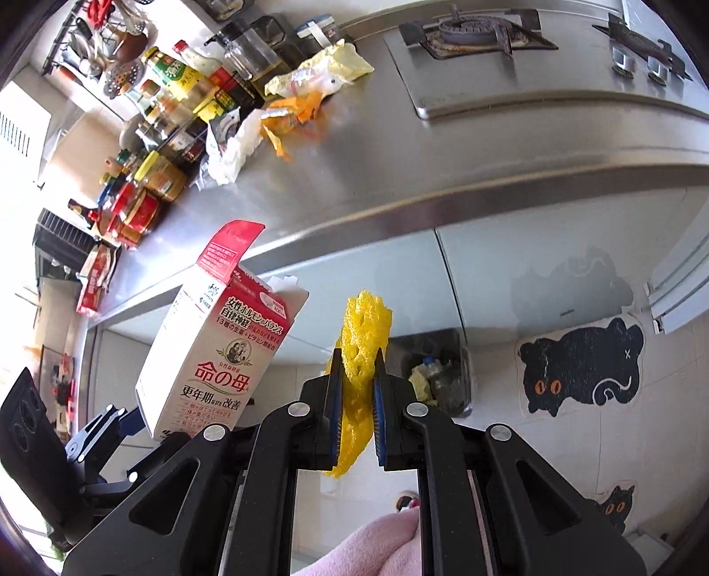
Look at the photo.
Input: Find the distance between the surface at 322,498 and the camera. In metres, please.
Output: It's 0.862 m away.
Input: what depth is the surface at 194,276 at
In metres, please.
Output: The depth is 0.157 m.
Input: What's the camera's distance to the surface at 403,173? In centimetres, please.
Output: I'd say 19.8 cm.
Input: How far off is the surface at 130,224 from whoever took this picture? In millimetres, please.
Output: It's about 410 mm away.
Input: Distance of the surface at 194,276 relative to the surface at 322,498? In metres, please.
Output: About 1.103 m apart.
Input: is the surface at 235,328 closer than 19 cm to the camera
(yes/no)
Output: yes
